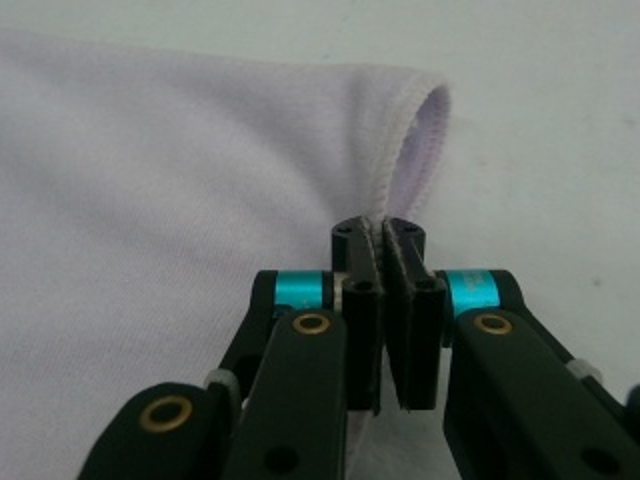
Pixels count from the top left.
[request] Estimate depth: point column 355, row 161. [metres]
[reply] That's 0.130m.
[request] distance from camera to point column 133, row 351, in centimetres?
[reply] Around 11.7cm.
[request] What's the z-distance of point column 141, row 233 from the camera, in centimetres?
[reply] The camera is 13.5cm from point column 141, row 233.
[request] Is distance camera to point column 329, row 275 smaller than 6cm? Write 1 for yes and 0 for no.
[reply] 0
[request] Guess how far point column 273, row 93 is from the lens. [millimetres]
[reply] The depth is 145mm.
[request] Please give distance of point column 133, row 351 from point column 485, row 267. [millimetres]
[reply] Roughly 96mm.
